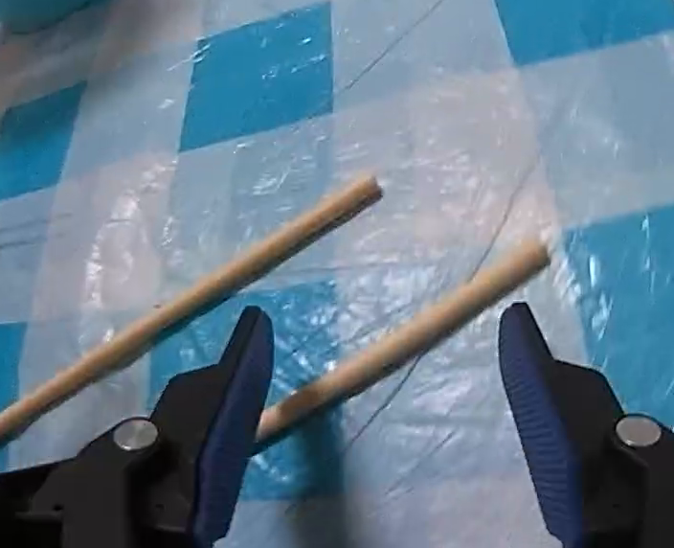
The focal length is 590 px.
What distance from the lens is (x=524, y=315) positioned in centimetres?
11.3

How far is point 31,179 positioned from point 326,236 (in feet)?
0.465

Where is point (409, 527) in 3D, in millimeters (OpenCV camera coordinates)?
(15, 58, 124)

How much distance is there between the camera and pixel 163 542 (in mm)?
73

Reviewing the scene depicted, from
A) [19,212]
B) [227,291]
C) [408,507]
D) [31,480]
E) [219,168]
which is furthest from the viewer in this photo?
[19,212]

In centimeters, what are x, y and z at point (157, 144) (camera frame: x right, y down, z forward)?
(-6.6, -4.5, 20.5)

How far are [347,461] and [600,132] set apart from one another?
4.26 inches

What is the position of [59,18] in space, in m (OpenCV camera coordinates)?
(-0.155, -0.132, 0.275)

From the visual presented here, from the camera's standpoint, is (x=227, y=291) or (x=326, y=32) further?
(x=326, y=32)

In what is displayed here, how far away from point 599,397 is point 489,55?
0.121 meters

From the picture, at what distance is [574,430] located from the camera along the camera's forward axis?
8.2 centimetres

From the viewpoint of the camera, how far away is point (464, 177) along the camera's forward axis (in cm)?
15.6

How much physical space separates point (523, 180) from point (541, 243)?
0.064 feet

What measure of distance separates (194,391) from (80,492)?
0.029 m

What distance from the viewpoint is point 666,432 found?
0.251ft

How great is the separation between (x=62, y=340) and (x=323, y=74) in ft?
0.414

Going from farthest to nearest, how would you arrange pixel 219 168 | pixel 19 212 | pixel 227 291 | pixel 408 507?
pixel 19 212
pixel 219 168
pixel 227 291
pixel 408 507

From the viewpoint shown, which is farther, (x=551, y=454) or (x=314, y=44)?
(x=314, y=44)

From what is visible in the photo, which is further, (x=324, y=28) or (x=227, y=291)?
(x=324, y=28)

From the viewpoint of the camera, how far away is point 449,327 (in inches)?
5.55

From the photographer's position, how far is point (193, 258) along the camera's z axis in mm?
177

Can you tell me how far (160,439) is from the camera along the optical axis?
0.083 metres

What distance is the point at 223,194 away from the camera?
0.184 m
